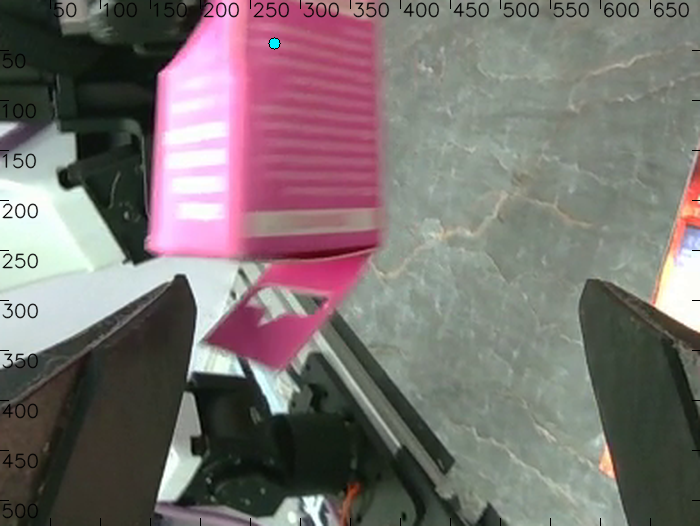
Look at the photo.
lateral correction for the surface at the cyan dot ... left
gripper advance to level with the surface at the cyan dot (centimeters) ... 0.6
